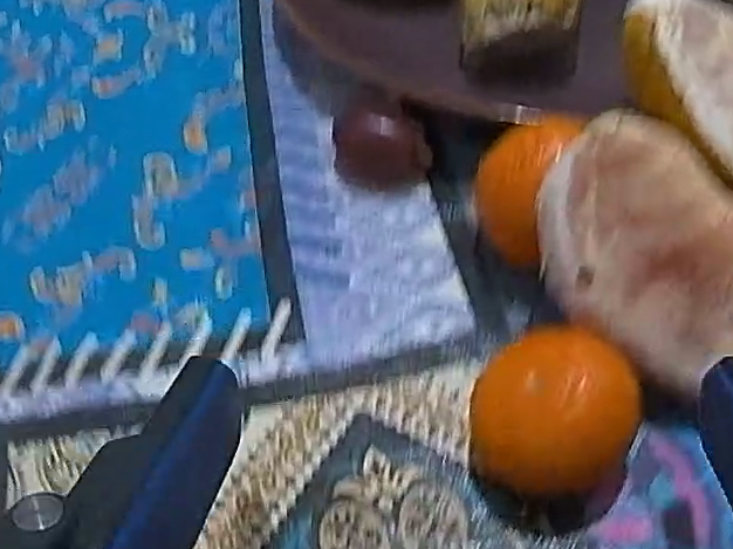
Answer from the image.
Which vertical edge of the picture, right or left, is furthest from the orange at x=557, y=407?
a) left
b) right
a

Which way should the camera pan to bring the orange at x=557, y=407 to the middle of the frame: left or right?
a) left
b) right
b

